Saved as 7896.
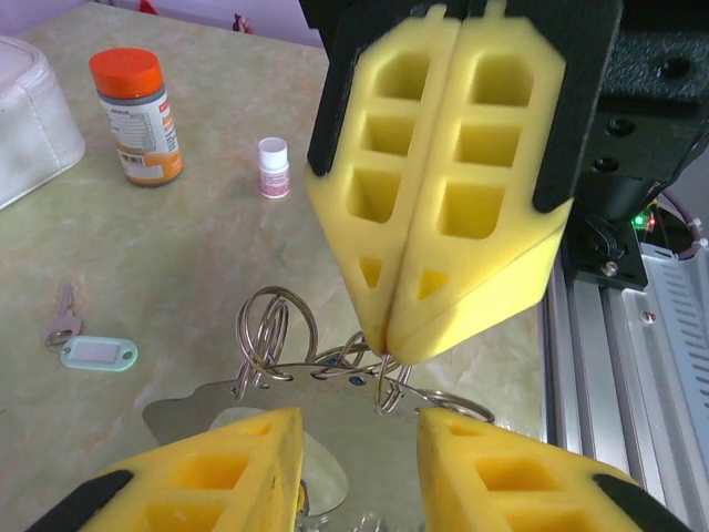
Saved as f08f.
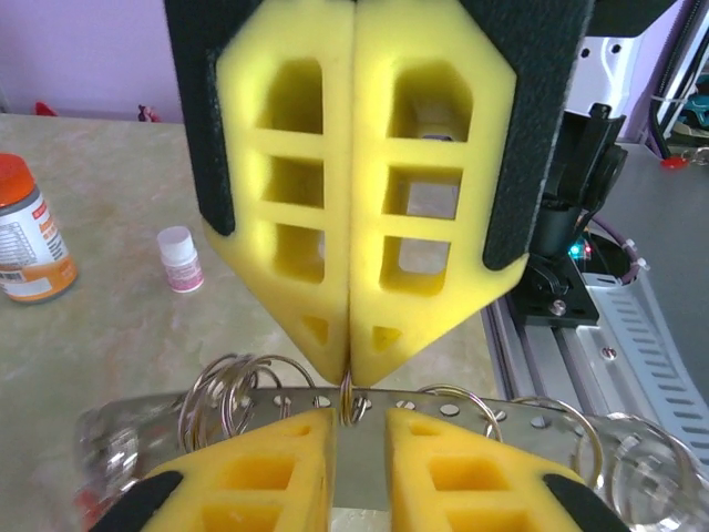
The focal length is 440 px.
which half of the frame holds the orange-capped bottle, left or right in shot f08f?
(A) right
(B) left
(B)
